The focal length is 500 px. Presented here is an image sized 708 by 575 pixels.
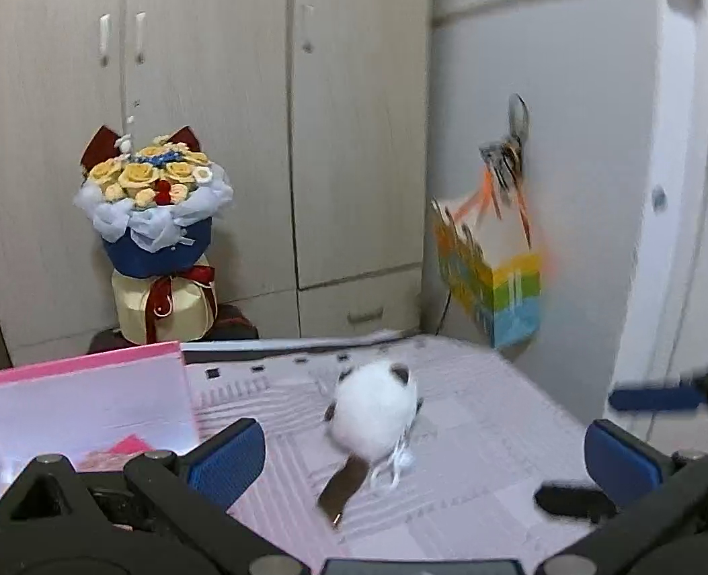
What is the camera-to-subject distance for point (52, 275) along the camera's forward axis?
0.920m

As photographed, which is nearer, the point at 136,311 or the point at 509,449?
the point at 509,449

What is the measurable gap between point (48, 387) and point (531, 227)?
2.664ft

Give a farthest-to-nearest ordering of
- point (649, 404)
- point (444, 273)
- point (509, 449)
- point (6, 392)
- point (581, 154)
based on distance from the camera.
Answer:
point (444, 273) > point (581, 154) > point (509, 449) > point (6, 392) > point (649, 404)

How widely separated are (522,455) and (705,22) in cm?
69.3

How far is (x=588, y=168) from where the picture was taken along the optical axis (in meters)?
0.740

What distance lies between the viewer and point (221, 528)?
71 mm

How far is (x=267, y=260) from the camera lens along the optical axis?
1.130 metres

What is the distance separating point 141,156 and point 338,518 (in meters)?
0.657

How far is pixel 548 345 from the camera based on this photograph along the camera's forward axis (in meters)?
0.897

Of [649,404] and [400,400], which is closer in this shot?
[649,404]

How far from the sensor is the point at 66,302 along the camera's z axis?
95.1 cm

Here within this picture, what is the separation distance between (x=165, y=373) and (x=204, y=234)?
48.2 centimetres

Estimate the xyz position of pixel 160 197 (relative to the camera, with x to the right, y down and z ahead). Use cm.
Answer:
(-30.4, -14.1, 73.5)

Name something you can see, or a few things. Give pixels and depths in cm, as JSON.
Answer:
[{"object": "white fluffy plush toy", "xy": [373, 413], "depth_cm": 39.2}]

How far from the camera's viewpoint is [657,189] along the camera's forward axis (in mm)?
635

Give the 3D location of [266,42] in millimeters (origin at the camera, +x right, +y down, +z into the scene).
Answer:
(-196, -512, 958)

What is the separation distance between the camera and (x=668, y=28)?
0.544 metres
